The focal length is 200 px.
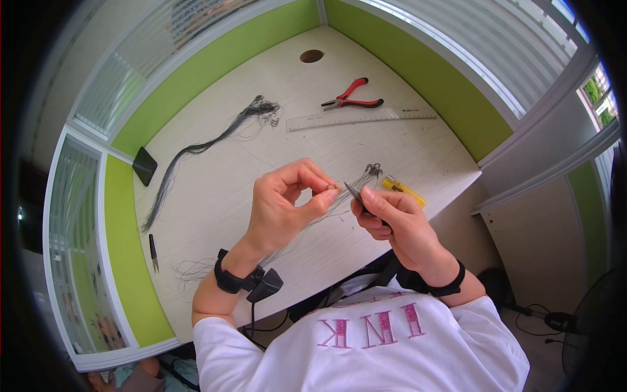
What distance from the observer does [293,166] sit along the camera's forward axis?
0.649 feet

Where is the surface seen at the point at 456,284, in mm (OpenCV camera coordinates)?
(189, 129, 214)

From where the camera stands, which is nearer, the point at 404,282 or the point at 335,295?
the point at 404,282

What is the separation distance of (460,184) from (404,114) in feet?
0.568

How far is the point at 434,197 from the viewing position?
309 mm

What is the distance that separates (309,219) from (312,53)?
18.64 inches

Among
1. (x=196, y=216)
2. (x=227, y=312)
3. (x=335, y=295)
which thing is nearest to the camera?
(x=227, y=312)

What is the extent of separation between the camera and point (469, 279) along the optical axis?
0.784 feet

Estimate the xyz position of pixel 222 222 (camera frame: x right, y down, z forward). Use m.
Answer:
(-0.193, 0.058, 0.352)

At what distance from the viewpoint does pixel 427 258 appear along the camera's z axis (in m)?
0.191

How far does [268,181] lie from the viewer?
0.623 feet

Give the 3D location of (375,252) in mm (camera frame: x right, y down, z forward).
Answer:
(86, 97, 308)

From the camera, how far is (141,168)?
426mm

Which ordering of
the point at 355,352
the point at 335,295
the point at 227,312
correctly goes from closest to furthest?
the point at 355,352
the point at 227,312
the point at 335,295

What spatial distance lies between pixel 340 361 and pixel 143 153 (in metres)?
0.735

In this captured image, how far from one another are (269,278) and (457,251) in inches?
46.89

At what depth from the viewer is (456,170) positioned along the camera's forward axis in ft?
1.032

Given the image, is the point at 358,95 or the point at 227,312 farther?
the point at 358,95

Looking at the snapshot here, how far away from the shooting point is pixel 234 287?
0.232 meters

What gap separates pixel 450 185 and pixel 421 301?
0.210 metres

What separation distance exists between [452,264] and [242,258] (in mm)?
258

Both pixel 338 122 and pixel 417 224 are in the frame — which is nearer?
pixel 417 224

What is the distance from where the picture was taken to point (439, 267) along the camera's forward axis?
0.198 metres
